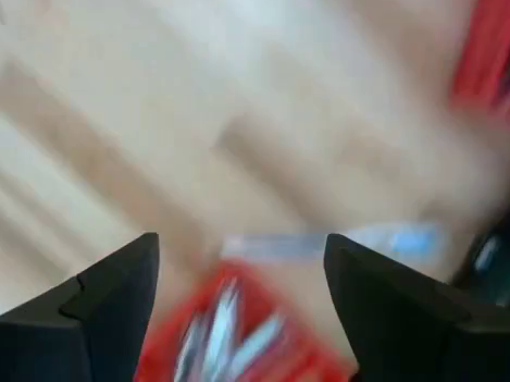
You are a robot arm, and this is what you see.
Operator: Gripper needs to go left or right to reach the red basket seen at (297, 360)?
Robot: Right
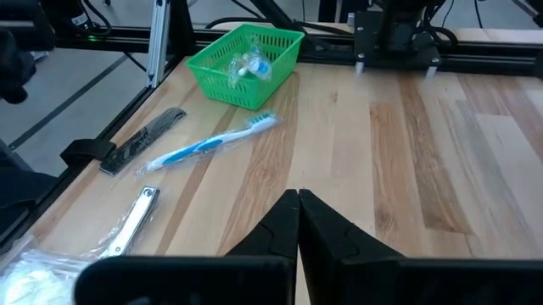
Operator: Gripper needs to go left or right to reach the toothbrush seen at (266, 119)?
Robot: Left
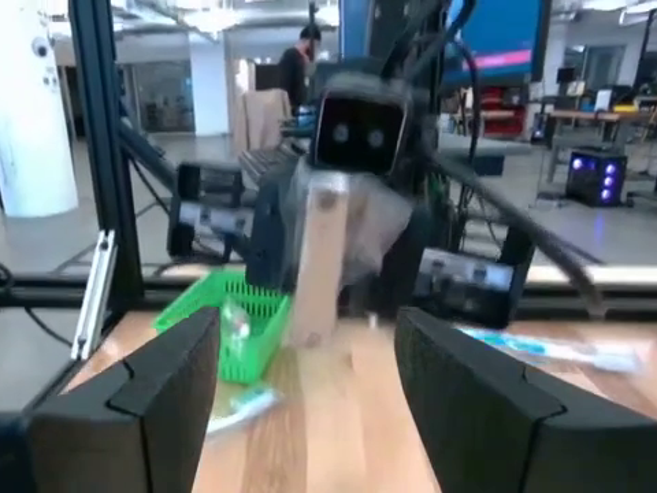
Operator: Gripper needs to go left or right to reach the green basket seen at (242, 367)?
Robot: Left
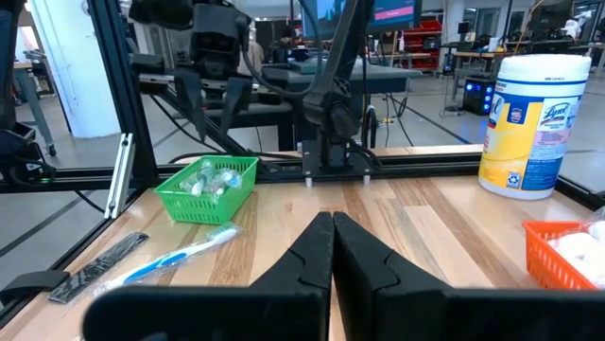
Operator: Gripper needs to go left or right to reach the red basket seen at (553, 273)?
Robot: Right
